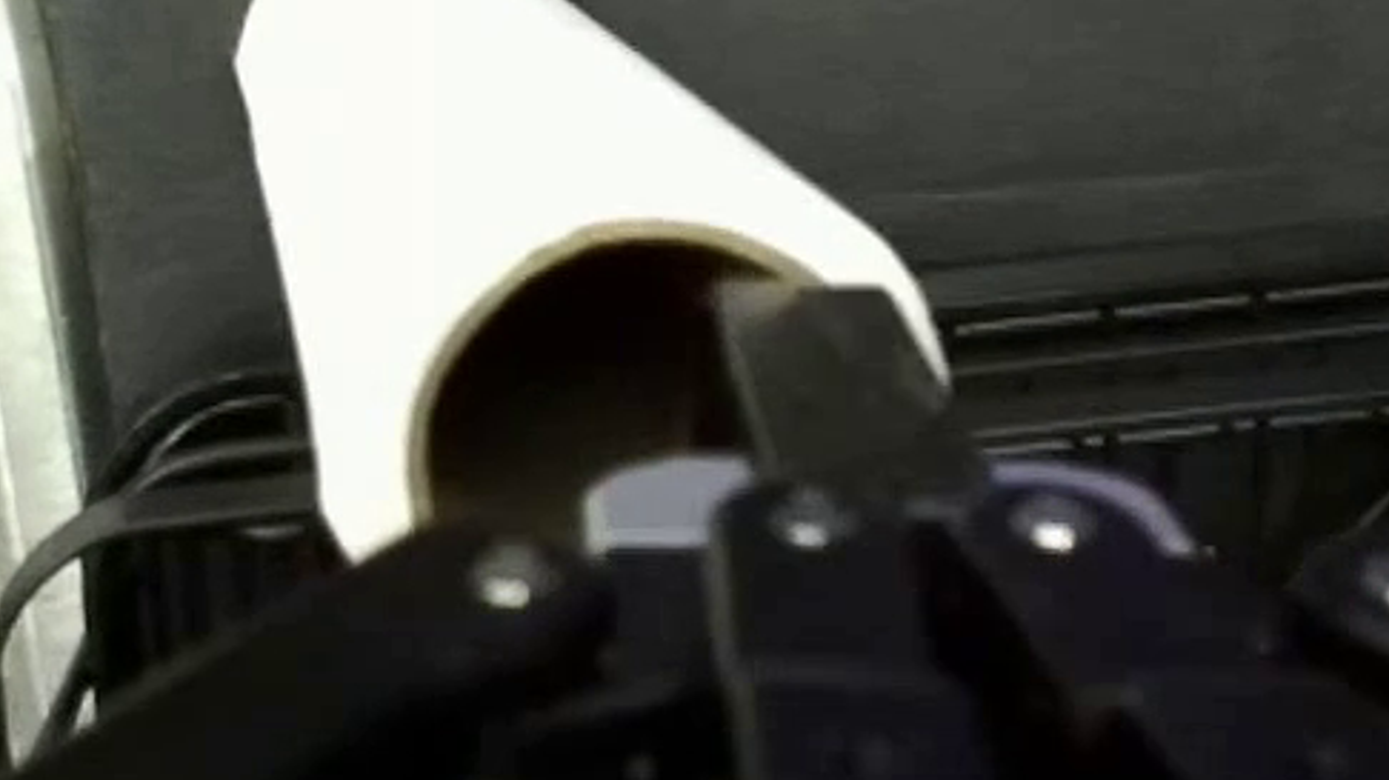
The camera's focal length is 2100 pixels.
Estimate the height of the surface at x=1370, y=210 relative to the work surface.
Its height is 0.0 cm.
